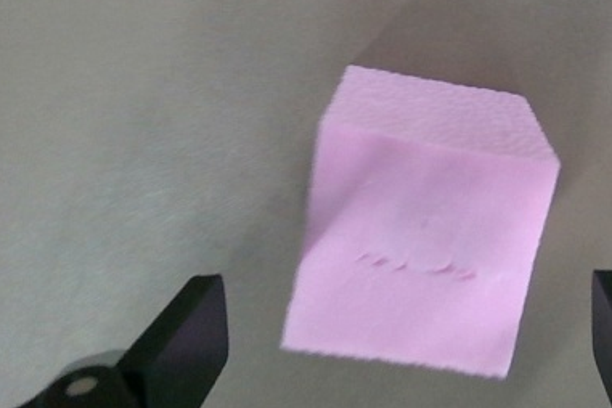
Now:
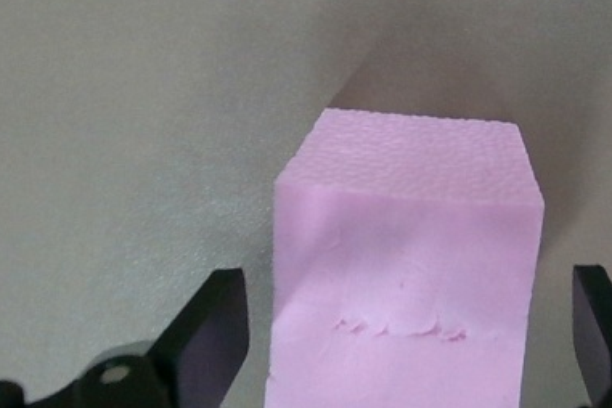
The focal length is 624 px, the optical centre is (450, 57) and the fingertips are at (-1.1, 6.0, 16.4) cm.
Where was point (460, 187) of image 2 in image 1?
[484, 143]
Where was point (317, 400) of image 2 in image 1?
[335, 324]
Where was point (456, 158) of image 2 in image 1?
[476, 119]
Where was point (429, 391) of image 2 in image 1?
[437, 323]
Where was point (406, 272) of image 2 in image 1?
[428, 214]
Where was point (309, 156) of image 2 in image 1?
[345, 104]
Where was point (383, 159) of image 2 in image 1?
[411, 113]
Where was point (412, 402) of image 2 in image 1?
[420, 332]
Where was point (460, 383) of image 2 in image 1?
[465, 317]
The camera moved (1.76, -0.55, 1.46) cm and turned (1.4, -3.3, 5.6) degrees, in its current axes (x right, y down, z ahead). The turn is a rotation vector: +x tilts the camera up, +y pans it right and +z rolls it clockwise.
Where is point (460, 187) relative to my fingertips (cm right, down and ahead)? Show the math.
In image 1: (484, 143)
Lens distortion: small
With the camera's turn undone = (484, 143) rotated by (-1.4, 3.3, -5.6) degrees = (529, 154)
Parallax in x = 529 - 460 = 69 px
Pixels from centre = 529 - 450 = 79 px
Depth = (focal length * move right - pixels from centre * move ahead) / parallax = (624 * 1.76 - 79 * 1.46) / 69 = (1098.24 - 115.34) / 69 = 982.9 / 69 = 14.2 cm
Right of the camera = (x - centre x) * depth / focal length = (460 - 450) * 14.2 / 624 = 0.2 cm
Down from the camera = (y - centre y) * depth / focal length = (187 - 57) * 14.2 / 624 = 3.0 cm
From the fingertips = (right, down, depth) - fingertips = (0.2, 3.0, 14.2) - (-1.1, 6.0, 16.4) = (1.3, -3.0, -2.2) cm
If I closed now, would that point be between the fingertips? no
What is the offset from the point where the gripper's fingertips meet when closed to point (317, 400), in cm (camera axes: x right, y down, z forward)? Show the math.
In image 1: (335, 324)
Lens distortion: small
With the camera's turn undone = (335, 324) rotated by (-1.4, 3.3, -5.6) degrees = (398, 348)
Parallax in x = 398 - 317 = 81 px
Pixels from centre = 398 - 450 = -52 px
Depth = (focal length * move right - pixels from centre * move ahead) / parallax = (624 * 1.76 - (-52) * 1.46) / 81 = (1098.24 - (-75.92)) / 81 = 1174.16 / 81 = 14.5 cm
Right of the camera = (x - centre x) * depth / focal length = (317 - 450) * 14.5 / 624 = -3.1 cm
Down from the camera = (y - centre y) * depth / focal length = (400 - 57) * 14.5 / 624 = 8.0 cm
From the fingertips = (right, down, depth) - fingertips = (-3.1, 8.0, 14.5) - (-1.1, 6.0, 16.4) = (-2.0, 2.0, -1.9) cm
If I closed now, would that point be between the fingertips? no
